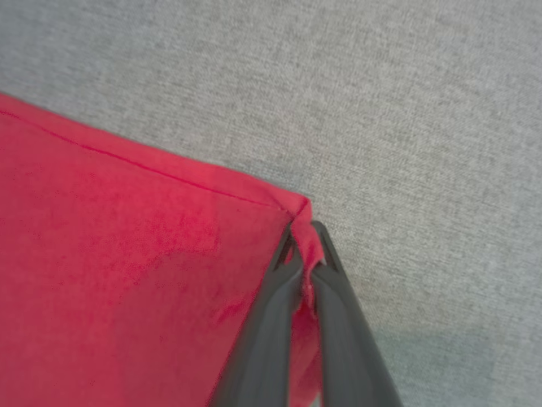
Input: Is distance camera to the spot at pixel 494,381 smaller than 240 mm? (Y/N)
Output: Y.
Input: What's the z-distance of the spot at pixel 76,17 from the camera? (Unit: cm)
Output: Roughly 10.6 cm.
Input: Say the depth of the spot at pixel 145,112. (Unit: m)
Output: Roughly 0.105 m.
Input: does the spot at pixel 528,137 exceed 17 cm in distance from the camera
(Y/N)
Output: N.
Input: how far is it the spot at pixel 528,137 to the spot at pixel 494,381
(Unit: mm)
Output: Roughly 102 mm.
